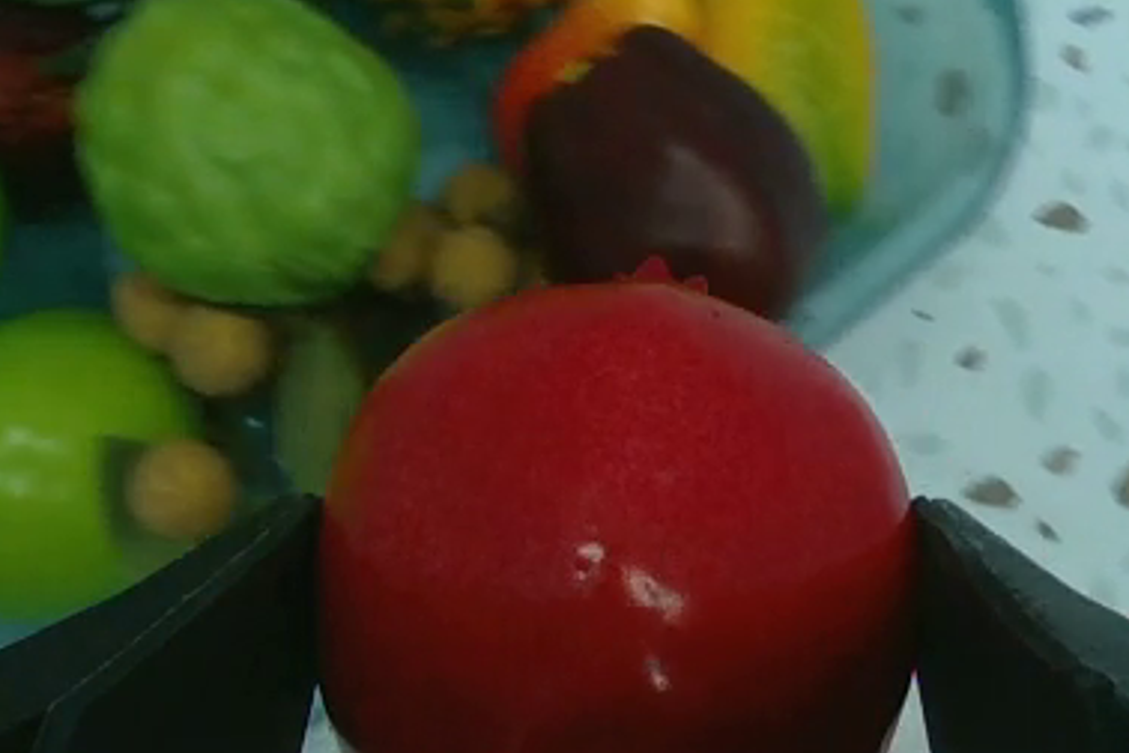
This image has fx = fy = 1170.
If I tell someone to run a cable straight from the camera to one object, which needs more cable, the bumpy lime-green round fruit at (246, 138) or the dark red round fruit at (616, 536)?
Answer: the bumpy lime-green round fruit
Is the sign of range_to(the bumpy lime-green round fruit at (246, 138)) minus range_to(the dark red round fruit at (616, 536)) positive or negative?
Answer: positive
Which way would a fan aimed from the dark red round fruit at (616, 536) at the bumpy lime-green round fruit at (246, 138) push the air, left or right as seen by the camera?
Answer: left
Suppose a toy car drives from the bumpy lime-green round fruit at (246, 138) straight to the photo's right side. Does it have to cross the middle of the photo?
Answer: yes
